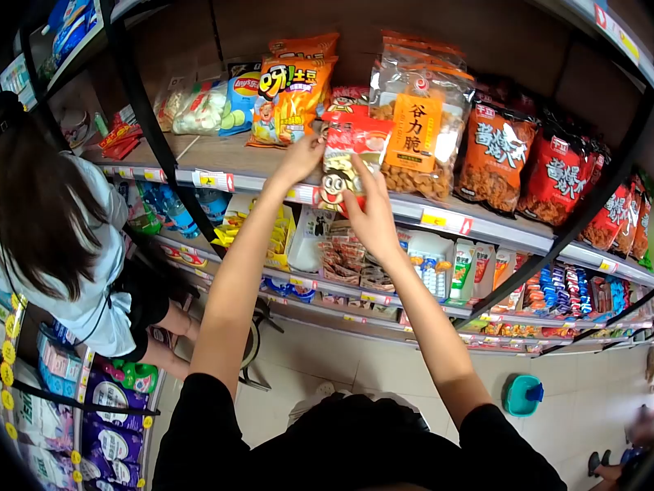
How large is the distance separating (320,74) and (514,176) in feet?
1.35

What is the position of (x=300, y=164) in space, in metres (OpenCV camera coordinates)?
(-0.040, -0.122, 0.362)

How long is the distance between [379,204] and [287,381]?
1275 millimetres

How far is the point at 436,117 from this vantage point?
13.08 inches

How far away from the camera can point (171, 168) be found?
504mm

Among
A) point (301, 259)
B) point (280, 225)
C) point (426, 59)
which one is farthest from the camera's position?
point (301, 259)

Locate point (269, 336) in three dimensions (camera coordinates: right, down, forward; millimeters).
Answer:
(-338, 529, 1367)

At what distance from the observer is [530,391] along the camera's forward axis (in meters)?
1.01

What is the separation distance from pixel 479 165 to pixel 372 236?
9.07 inches

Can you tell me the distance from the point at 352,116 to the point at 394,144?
85mm

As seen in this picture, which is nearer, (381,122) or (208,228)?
(381,122)

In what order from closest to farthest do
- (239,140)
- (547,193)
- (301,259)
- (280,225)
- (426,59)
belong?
1. (547,193)
2. (426,59)
3. (239,140)
4. (280,225)
5. (301,259)

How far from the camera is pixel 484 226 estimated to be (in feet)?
1.28

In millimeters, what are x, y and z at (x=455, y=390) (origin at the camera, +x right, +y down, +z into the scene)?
(173, 200, 268)

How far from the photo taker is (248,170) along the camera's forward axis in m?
0.47

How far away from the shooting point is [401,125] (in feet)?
1.15

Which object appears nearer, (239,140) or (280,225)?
(239,140)

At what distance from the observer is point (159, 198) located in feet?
2.63

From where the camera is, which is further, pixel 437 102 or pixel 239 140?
pixel 239 140

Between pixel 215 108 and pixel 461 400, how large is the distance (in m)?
0.77

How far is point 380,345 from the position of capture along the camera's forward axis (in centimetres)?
136.4

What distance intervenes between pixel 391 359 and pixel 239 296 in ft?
4.19

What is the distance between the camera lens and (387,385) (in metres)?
1.21
